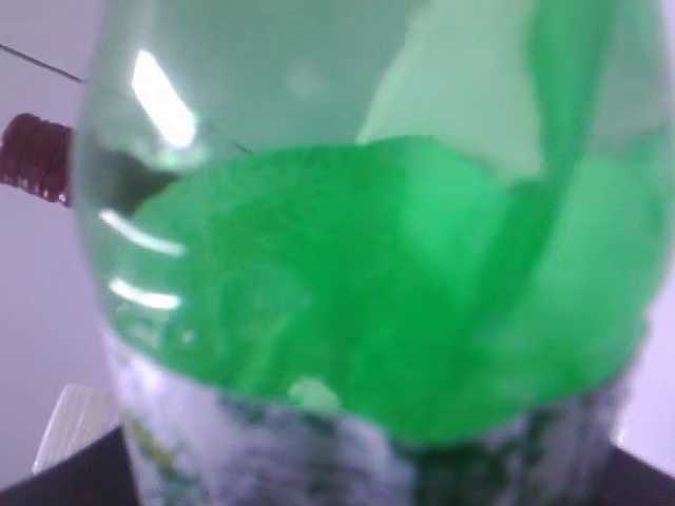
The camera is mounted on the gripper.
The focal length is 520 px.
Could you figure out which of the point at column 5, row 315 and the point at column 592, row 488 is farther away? The point at column 5, row 315.
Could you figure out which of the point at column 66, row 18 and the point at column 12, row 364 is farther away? The point at column 12, row 364.
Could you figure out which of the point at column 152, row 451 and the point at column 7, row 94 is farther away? The point at column 7, row 94.
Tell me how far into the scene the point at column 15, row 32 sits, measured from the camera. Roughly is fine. 384 millimetres.
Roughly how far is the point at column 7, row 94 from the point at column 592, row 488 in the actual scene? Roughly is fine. 453 millimetres.
